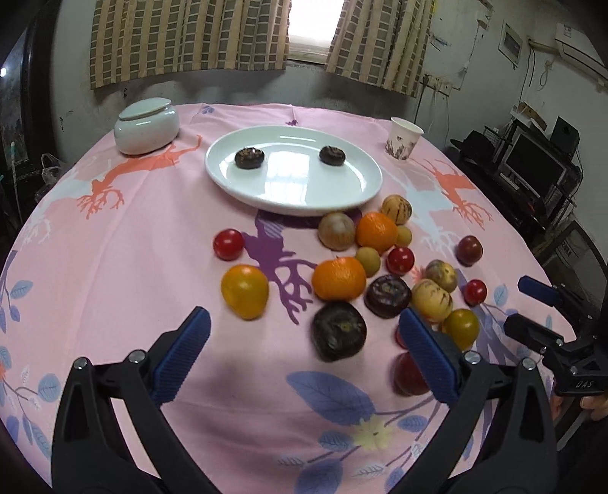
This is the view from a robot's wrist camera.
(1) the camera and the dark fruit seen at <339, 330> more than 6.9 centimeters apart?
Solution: Yes
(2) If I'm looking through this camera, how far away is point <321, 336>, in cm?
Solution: 16 centimeters
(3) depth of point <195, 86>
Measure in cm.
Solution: 79 centimeters
